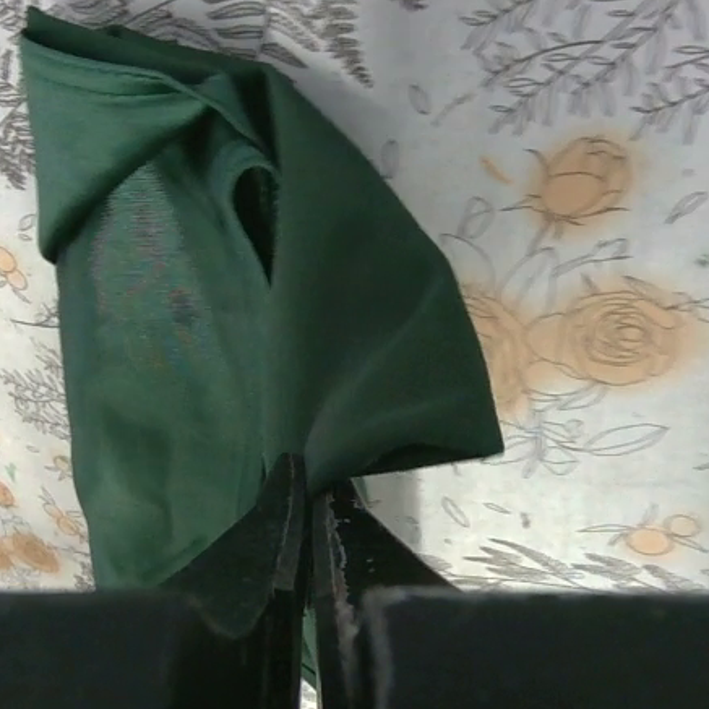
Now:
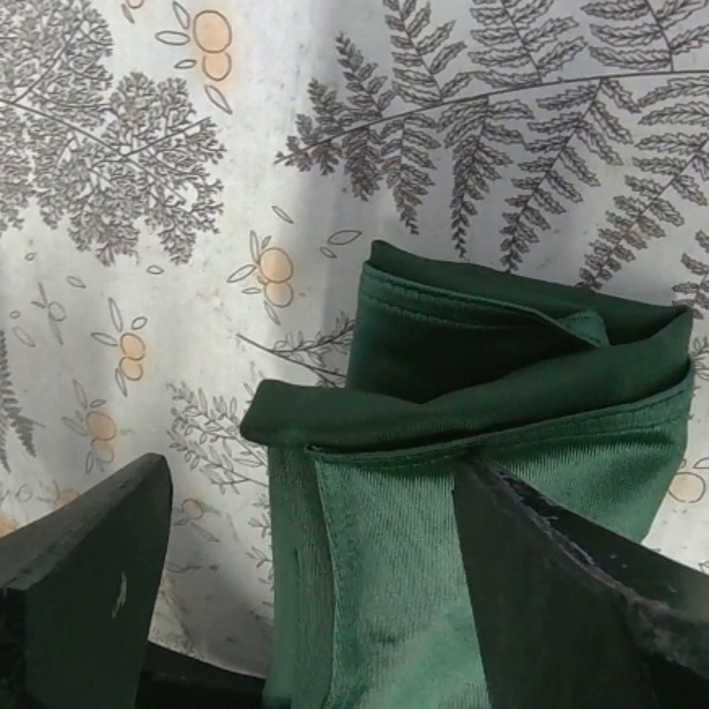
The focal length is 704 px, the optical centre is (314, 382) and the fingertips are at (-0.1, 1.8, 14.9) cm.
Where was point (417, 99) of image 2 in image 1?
[9, 102]
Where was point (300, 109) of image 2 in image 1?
out of view
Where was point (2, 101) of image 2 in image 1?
out of view
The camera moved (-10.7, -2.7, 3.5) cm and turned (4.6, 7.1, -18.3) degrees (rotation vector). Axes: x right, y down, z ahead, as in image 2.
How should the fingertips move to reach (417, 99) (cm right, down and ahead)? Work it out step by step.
Same point in image 1: (9, 102)
Lens distortion: small
Without the rotation = (9, 102) rotated by (-4.6, -7.1, 18.3) degrees = (13, 56)
Parallax in x = 13 − 417 = -404 px
Pixels from centre = 13 − 314 = -301 px
Depth = (focal length × move right − pixels from centre × move ahead) ÷ parallax = (704 × (-10.7) − (-301) × 3.5) ÷ (-404) = (-7532.8 − (-1053.5)) ÷ (-404) = -6479.3 ÷ (-404) = 16.0 cm
Right of the camera = (x − centre x) × depth ÷ focal length = (417 − 314) × 16.0 ÷ 704 = 2.3 cm
Down from the camera = (y − centre y) × depth ÷ focal length = (99 − 382) × 16.0 ÷ 704 = -6.4 cm
From the fingertips = (right, down, depth) − fingertips = (2.3, -6.4, 16.0) − (-0.1, 1.8, 14.9) = (2.4, -8.2, 1.1) cm
Would the fingertips close on that exact spot? no
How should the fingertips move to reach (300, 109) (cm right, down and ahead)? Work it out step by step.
Same point in image 1: out of view, so can't triangulate
Depth ≈ 17.1 cm
Right of the camera = (x − centre x) × depth ÷ focal length = (300 − 314) × 17.1 ÷ 704 = -0.3 cm
Down from the camera = (y − centre y) × depth ÷ focal length = (109 − 382) × 17.1 ÷ 704 = -6.6 cm
From the fingertips = (right, down, depth) − fingertips = (-0.3, -6.6, 17.1) − (-0.1, 1.8, 14.9) = (-0.2, -8.4, 2.2) cm
Would the fingertips close on that exact spot? no
